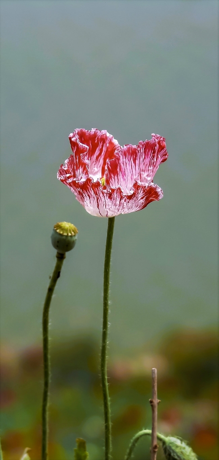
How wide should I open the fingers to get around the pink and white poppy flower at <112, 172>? 8.1 centimeters
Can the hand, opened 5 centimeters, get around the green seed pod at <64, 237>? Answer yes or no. yes
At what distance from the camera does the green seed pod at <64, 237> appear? 61.2 centimeters
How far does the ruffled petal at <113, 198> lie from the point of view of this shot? 60.4 centimeters
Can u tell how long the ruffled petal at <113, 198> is 7.0 centimeters
